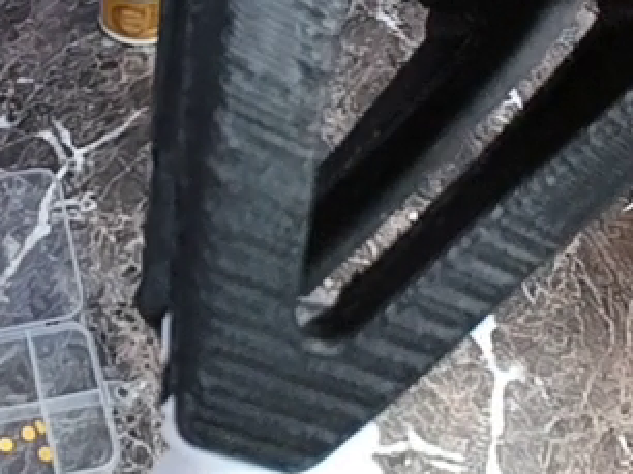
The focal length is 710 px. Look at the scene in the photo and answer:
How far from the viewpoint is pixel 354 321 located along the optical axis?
65mm

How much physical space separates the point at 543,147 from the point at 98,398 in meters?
0.26

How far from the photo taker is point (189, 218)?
0.06 metres

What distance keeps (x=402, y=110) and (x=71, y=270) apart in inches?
9.70

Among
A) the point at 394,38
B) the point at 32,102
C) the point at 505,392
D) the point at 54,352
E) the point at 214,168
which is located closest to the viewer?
the point at 214,168

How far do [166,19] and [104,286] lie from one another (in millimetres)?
239

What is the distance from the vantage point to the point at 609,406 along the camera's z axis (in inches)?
13.09

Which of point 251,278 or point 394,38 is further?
point 394,38

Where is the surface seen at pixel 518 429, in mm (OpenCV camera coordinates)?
(95, 91, 318)

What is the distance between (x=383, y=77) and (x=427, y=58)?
1.010 feet

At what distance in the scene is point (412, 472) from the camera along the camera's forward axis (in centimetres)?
29.9

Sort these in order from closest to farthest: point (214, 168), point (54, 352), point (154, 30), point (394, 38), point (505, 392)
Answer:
1. point (214, 168)
2. point (54, 352)
3. point (505, 392)
4. point (154, 30)
5. point (394, 38)

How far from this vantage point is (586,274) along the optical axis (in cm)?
36.9

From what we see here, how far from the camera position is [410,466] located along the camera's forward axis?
0.986ft

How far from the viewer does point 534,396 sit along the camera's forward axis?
0.33 metres

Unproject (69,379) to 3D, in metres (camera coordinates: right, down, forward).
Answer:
(-0.104, 0.063, 0.287)

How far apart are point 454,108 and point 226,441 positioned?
5.7 centimetres

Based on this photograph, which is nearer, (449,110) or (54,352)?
(449,110)

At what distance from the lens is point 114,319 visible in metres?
0.30

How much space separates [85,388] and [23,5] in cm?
23.7

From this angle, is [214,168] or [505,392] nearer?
[214,168]

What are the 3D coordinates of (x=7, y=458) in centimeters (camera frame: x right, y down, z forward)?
(-12.4, 9.4, 26.3)

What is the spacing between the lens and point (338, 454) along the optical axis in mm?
75
